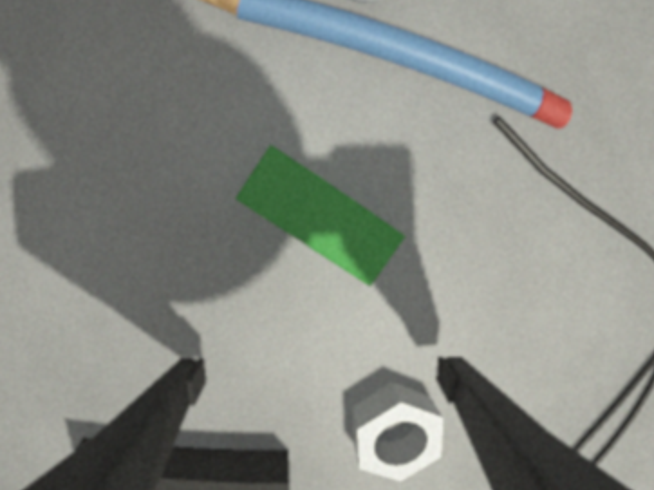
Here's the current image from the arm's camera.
With respect to the gripper, is the nut seen at <403, 449> located on the left or on the right?
right
Compute the left/right, up/down and forward/back components of the move to the marker seen at <389, 47>, in the hand frame. [cm] Positive means right and up and forward.
(+2.2, +10.8, +0.3)
How far does the hand have to reach forward to get level with the nut seen at <403, 449>? [cm]
0.7
Are you pointing at the block seen at <320, 216> closely enough that the miss is under 3.3 cm?
no
Depth estimate for the block seen at <320, 216>, please. [cm]
14.3
To point the jaws dead-on at point <418, 250>, how much should they move horizontally and vertically in the end effector's frame? [cm] Use signs: + is right and up.
(+3.5, +3.9)
